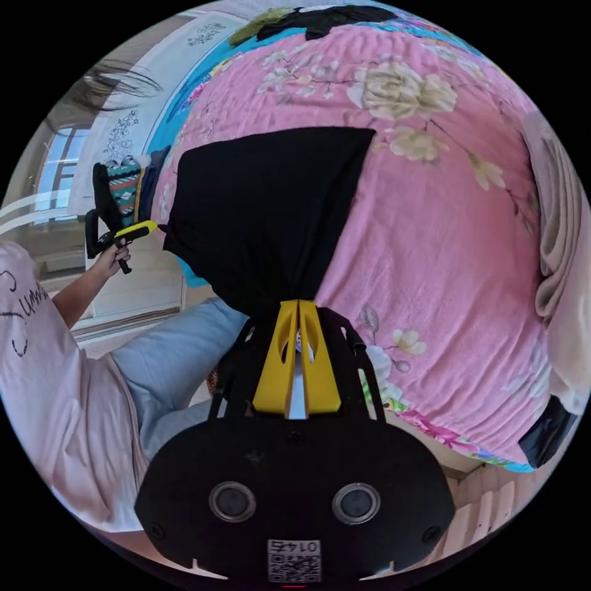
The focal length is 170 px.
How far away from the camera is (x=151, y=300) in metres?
1.509

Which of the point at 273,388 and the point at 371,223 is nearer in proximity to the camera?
the point at 273,388

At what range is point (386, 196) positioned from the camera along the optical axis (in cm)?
18.3

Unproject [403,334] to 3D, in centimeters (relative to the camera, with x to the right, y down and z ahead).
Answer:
(14.5, 4.4, 20.1)

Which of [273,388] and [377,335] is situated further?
[377,335]

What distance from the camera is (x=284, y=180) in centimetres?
23.1

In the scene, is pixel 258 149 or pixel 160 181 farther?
pixel 160 181

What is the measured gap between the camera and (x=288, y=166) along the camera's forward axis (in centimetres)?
22.2

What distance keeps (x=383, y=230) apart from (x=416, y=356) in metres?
0.173

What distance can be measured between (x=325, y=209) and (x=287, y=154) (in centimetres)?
11.4

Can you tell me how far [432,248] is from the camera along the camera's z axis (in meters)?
0.167

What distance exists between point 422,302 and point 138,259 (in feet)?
6.249

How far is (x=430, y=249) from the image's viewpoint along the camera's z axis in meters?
0.168

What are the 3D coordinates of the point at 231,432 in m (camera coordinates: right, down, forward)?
(-0.020, 0.042, 0.045)

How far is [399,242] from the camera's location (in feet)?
0.615

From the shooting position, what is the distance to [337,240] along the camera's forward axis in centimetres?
22.8

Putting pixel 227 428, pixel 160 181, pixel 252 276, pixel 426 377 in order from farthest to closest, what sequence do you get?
pixel 160 181 → pixel 252 276 → pixel 426 377 → pixel 227 428

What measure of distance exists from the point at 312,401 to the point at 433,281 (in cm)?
20.9

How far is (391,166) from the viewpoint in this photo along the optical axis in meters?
0.170

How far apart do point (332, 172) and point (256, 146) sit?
0.523 ft

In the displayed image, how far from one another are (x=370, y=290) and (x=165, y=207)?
73.0cm

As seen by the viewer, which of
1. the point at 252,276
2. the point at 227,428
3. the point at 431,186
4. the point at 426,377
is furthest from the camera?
the point at 252,276

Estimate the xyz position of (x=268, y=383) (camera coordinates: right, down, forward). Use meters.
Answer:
(-0.010, 0.034, 0.067)
